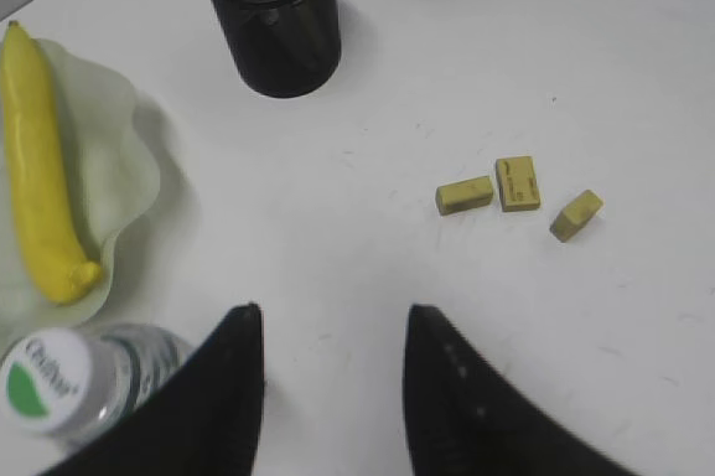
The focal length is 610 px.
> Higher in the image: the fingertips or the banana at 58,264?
The banana at 58,264.
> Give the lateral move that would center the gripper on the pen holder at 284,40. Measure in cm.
2.6 centimeters to the left.
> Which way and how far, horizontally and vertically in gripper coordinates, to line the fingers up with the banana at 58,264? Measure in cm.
15.0 centimeters to the left, 8.9 centimeters down.
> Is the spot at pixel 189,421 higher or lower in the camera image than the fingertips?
Lower.
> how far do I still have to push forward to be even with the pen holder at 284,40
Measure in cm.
28.4 centimeters.
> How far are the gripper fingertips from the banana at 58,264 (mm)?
270 millimeters.
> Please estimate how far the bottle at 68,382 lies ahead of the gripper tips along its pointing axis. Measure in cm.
5.5 centimeters.
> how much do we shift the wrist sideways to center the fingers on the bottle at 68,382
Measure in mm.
80 millimeters to the left.
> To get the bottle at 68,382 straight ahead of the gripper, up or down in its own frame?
Down.
